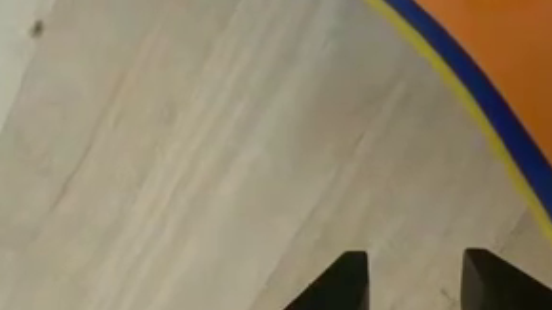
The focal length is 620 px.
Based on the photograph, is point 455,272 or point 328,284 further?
point 455,272

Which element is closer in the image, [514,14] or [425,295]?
[514,14]

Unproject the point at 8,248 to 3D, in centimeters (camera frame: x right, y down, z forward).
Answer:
(-8.4, 3.0, 20.7)

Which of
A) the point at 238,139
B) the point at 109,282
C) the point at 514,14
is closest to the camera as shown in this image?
the point at 514,14

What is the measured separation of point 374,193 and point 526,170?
0.237 feet

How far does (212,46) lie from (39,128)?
2.42 inches

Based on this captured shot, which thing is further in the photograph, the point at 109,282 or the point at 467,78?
the point at 109,282

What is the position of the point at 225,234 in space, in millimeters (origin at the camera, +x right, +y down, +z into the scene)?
(-14, 23, 181)

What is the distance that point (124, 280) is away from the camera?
195 millimetres

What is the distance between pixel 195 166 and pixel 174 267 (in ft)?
0.106

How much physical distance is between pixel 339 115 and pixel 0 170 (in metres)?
0.109

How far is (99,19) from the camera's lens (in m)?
0.180

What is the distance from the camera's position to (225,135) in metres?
0.175

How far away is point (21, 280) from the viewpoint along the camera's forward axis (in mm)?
207

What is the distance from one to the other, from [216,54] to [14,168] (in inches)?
2.99

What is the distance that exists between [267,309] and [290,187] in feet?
0.125

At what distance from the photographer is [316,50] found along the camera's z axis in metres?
0.162

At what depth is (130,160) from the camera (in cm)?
18.6

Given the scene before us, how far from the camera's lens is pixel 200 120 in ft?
0.579

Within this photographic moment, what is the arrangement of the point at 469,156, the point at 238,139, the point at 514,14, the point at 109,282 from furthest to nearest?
the point at 109,282
the point at 238,139
the point at 469,156
the point at 514,14

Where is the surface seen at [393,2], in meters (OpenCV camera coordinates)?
(0.017, -0.022, 0.090)

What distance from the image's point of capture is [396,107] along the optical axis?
0.517ft

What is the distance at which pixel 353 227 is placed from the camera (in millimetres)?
168
